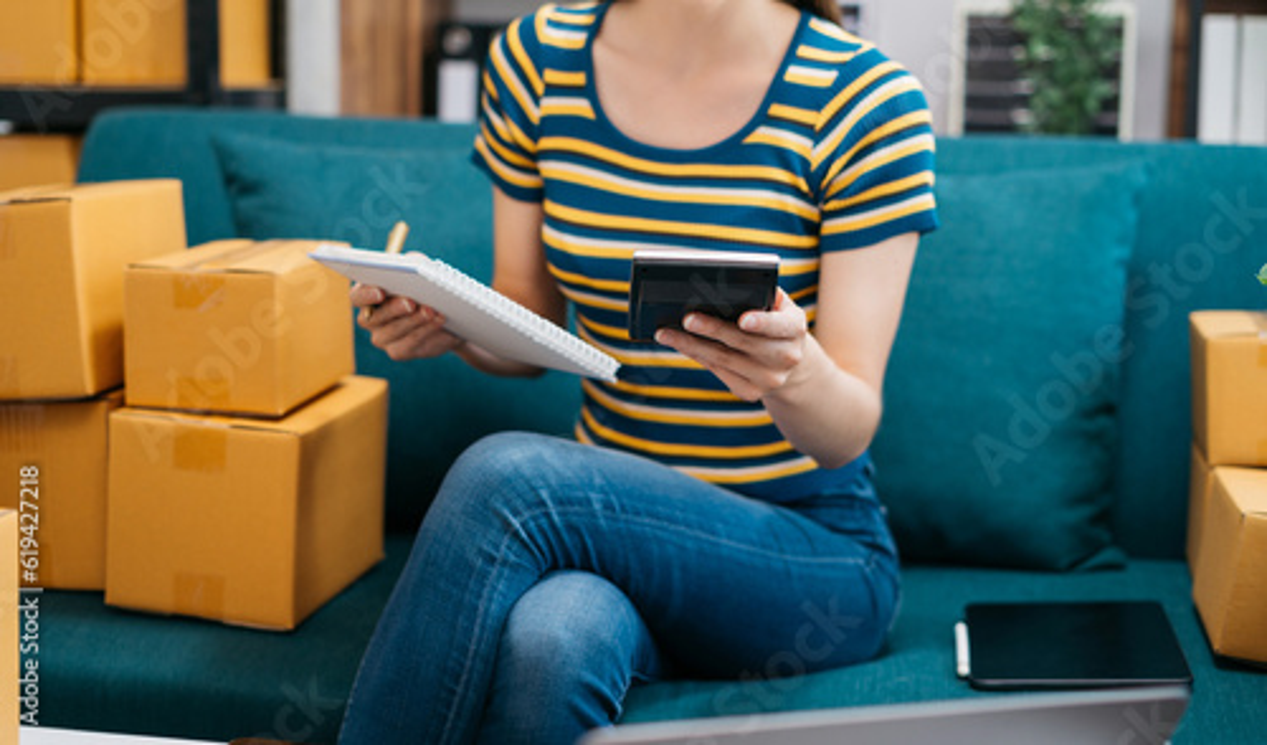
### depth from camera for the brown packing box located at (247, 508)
2.19 m

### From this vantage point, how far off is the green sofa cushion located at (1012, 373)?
2.40 m

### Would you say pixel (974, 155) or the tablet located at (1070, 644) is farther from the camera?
pixel (974, 155)

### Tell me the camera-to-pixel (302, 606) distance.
2.22 m

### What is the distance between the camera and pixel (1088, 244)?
2.40 m

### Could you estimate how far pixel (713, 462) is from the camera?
2.14 m

